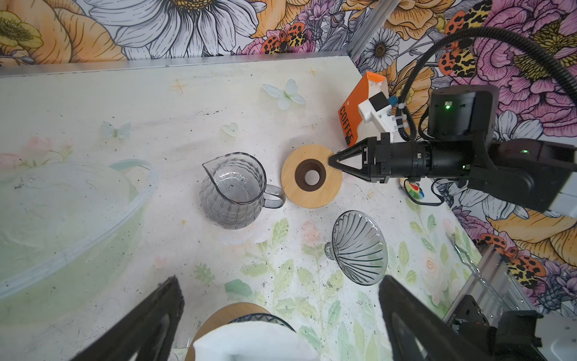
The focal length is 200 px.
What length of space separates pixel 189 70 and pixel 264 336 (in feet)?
1.593

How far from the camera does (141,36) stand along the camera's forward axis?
403 mm

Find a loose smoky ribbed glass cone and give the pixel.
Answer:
(359,247)

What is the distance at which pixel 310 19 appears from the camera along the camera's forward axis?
22.23 inches

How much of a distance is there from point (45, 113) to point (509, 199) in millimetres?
669

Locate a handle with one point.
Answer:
[275,203]

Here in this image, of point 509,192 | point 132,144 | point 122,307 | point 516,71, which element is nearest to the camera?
point 509,192

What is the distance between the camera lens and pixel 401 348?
0.082 m

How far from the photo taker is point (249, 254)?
1.138 feet

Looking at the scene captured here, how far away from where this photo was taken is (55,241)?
0.878ft

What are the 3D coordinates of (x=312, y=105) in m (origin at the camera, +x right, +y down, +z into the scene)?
(0.083, -0.172, 0.549)

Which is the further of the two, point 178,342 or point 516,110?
point 516,110

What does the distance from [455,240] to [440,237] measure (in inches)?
2.18

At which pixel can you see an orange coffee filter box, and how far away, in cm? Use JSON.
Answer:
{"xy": [351, 115], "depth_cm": 51.5}

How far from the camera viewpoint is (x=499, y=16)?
46.1 centimetres

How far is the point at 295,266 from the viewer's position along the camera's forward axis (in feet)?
1.202

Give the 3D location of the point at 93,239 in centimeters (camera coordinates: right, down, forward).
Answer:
(-26.2, 8.5, 28.2)

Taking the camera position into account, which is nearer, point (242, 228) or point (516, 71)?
point (242, 228)

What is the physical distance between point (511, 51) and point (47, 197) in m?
0.917

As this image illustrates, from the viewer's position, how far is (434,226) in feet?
1.757
